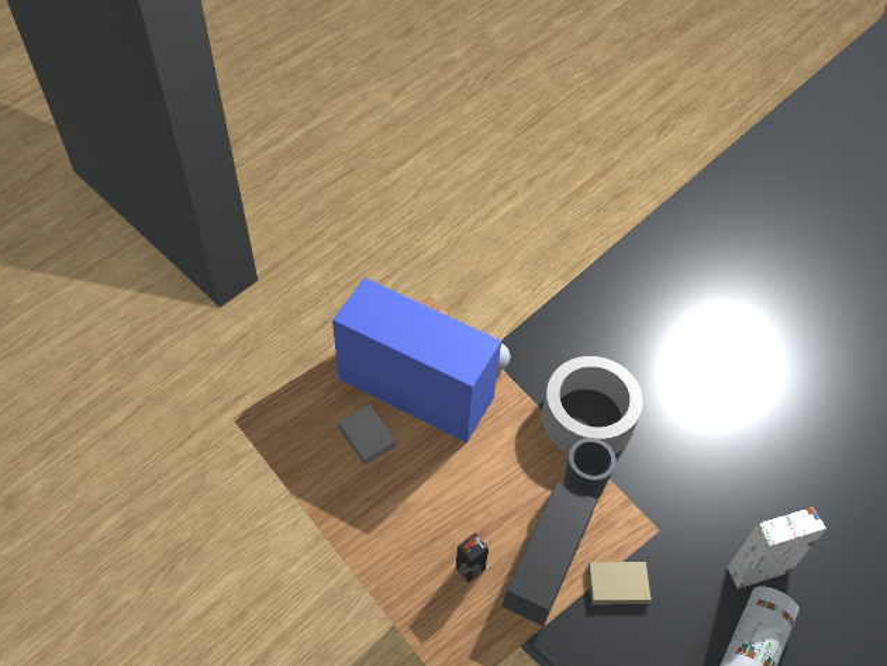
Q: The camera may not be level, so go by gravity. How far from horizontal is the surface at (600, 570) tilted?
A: approx. 1 degree
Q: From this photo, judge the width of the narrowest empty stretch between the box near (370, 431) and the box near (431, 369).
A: approx. 1.7 centimetres
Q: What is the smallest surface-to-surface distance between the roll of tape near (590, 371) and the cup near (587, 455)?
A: approx. 0.7 centimetres
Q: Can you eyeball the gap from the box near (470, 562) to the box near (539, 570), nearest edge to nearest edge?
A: approx. 3.1 centimetres
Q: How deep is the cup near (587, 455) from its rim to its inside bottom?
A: approx. 5.7 centimetres
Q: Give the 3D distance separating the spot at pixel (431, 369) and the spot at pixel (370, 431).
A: approx. 11.8 centimetres
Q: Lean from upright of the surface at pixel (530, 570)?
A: approx. 90 degrees
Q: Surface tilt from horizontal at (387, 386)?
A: approx. 90 degrees
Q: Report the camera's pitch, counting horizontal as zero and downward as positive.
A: approx. 56 degrees
